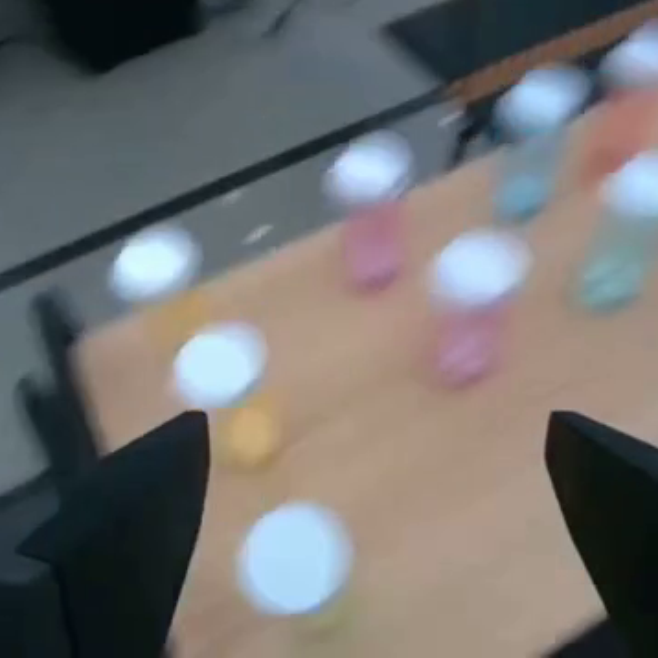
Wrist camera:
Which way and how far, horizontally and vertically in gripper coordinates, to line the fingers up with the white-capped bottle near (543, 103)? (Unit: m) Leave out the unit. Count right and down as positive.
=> 0.075, -0.061
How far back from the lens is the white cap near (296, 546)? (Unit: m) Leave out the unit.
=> 0.150
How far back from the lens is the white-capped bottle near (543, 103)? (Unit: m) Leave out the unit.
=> 0.232
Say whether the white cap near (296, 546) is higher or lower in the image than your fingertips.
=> lower
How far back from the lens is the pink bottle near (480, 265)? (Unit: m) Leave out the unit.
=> 0.191
